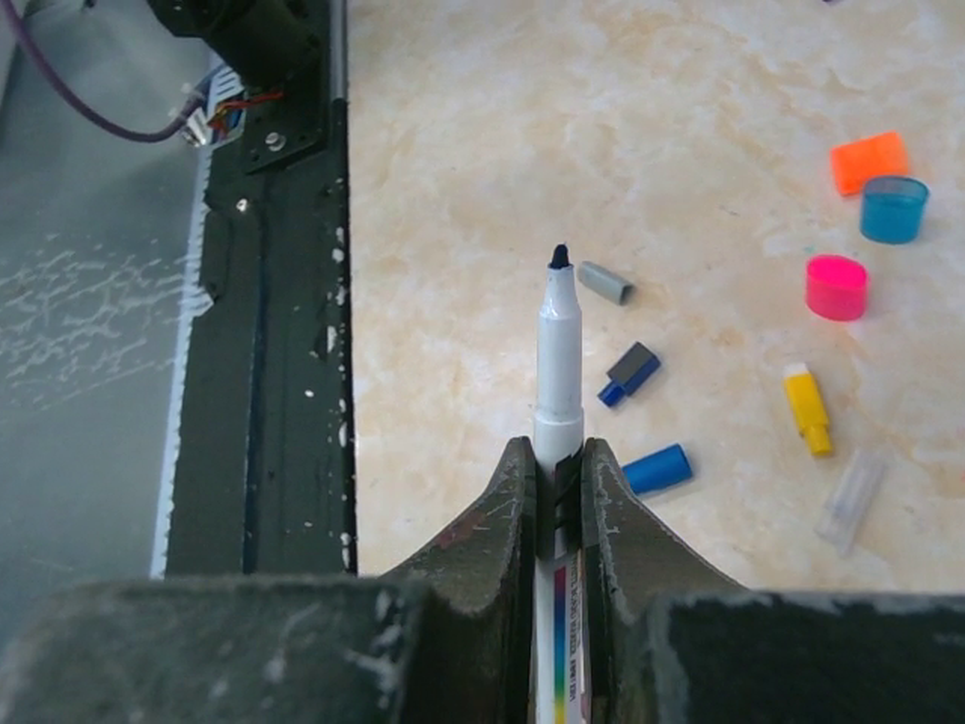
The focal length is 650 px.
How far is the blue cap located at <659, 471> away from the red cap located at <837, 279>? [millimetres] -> In the real scene, the blue cap located at <659, 471> and the red cap located at <837, 279> are separated by 111 mm, point to point.
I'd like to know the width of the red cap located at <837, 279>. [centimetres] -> The red cap located at <837, 279> has a width of 2.4 cm.
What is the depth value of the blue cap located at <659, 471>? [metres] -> The blue cap located at <659, 471> sits 0.285 m from the camera.
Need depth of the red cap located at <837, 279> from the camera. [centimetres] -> From the viewpoint of this photo, the red cap located at <837, 279> is 27.4 cm away.
